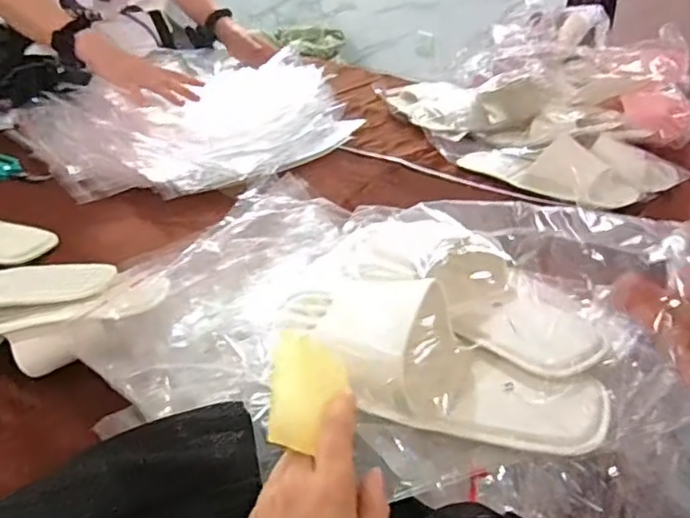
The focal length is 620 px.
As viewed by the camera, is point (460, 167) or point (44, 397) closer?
point (44, 397)

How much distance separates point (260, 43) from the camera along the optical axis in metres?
1.202

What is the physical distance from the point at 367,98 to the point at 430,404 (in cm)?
92.5

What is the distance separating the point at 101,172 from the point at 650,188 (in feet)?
2.613

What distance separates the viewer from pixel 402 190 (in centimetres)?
91.3

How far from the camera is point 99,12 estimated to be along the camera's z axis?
3.549 ft

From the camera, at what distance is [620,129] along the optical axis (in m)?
0.973

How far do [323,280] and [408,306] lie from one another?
0.153 m

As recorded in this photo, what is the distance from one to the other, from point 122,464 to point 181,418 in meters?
0.051

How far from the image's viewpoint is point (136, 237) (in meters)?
0.744

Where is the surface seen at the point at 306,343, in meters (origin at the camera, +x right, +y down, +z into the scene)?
(-0.025, 0.054, 0.399)

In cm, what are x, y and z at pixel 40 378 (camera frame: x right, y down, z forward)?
(-25.5, 10.0, 51.9)

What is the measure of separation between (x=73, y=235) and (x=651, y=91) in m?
0.952

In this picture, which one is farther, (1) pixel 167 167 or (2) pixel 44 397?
(1) pixel 167 167

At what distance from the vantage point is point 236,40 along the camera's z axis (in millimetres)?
1224

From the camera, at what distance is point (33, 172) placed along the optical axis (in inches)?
34.89

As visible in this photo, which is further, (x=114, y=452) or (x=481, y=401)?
(x=481, y=401)

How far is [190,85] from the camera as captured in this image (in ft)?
3.248

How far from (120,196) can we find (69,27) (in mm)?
316

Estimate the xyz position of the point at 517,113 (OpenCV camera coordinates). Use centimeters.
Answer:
(30.7, -25.7, 110.0)

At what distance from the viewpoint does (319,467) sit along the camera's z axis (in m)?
0.329

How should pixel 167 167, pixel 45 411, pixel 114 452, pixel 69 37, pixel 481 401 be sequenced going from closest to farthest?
pixel 114 452
pixel 481 401
pixel 45 411
pixel 167 167
pixel 69 37

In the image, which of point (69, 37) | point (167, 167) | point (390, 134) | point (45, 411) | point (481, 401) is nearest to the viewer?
point (481, 401)
